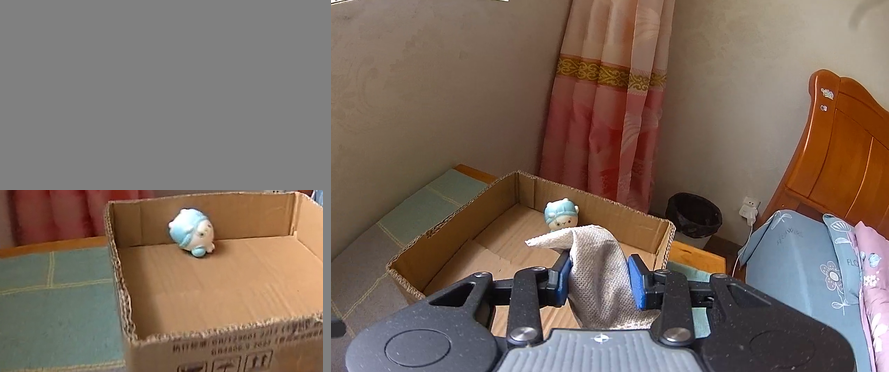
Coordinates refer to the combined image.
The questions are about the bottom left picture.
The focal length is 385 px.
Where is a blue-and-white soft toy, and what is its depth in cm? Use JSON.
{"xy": [193, 232], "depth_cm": 40.6}
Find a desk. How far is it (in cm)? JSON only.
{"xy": [25, 329], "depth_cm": 35.4}
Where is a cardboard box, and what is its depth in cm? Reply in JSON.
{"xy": [262, 329], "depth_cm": 23.1}
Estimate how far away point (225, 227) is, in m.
0.454
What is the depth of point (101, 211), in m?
0.843
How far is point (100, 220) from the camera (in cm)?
85.4
